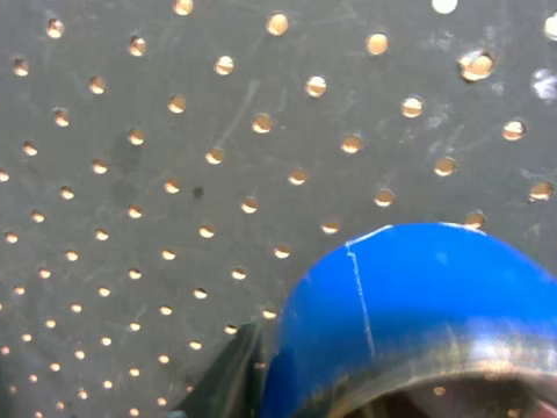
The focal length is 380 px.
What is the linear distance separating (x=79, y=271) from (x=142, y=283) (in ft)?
0.093

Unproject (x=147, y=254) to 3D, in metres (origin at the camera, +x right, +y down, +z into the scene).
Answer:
(-0.050, 0.018, 0.150)

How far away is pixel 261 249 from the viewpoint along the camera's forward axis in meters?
0.137

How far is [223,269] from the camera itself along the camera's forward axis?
0.144 meters

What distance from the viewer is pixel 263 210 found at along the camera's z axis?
132 millimetres

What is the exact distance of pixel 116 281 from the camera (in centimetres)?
15.8

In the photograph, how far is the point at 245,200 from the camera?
0.132 m

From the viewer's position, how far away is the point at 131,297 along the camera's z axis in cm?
15.9

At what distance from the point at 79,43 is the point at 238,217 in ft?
0.255

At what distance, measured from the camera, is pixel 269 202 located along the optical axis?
0.130m

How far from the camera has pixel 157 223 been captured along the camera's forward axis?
144mm

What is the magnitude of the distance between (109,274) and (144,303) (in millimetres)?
18

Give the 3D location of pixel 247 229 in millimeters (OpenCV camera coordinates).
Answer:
(-11, 7, 136)
